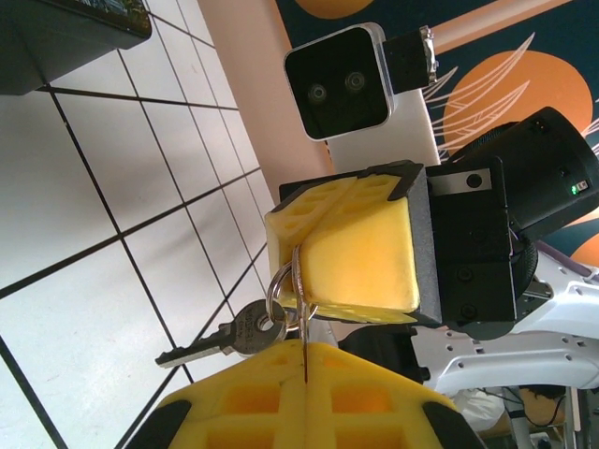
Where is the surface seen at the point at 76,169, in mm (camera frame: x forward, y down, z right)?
(228, -35, -138)

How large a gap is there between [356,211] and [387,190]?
0.018m

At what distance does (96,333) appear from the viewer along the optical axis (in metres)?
0.206

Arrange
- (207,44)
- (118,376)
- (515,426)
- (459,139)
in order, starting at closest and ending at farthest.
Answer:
(118,376), (207,44), (459,139), (515,426)

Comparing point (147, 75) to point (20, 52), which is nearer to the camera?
point (20, 52)

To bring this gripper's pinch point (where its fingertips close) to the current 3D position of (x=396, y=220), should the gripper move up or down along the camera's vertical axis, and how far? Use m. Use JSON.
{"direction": "up", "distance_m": 0.036}

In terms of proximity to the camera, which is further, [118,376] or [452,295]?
[118,376]

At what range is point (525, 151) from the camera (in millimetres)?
207

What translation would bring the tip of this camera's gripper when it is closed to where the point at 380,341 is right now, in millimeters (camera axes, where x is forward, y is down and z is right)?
(297, 88, 86)

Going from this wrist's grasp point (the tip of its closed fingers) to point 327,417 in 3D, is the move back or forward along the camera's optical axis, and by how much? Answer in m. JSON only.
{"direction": "back", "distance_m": 0.035}

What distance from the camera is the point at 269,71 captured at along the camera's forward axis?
0.639m

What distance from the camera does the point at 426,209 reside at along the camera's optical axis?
0.428 feet

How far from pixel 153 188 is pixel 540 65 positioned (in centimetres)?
62.2

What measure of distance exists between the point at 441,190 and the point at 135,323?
0.199 metres

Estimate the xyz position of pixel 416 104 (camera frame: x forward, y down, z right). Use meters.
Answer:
(0.165, -0.055, 0.053)

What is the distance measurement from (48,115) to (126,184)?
2.63 inches

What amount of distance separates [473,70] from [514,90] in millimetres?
75

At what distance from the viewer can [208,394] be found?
6.6 centimetres

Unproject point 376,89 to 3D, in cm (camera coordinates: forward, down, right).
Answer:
(15.7, -5.8, 3.4)

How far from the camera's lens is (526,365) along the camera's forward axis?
14.28 inches

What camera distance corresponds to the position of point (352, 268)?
3.93 inches

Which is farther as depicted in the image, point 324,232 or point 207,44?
point 207,44

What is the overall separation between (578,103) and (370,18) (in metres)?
0.364

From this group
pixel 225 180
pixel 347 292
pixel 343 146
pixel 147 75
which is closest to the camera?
pixel 347 292

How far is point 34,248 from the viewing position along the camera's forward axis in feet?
0.607

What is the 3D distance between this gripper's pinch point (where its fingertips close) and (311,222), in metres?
0.039

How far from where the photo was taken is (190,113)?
41.7cm
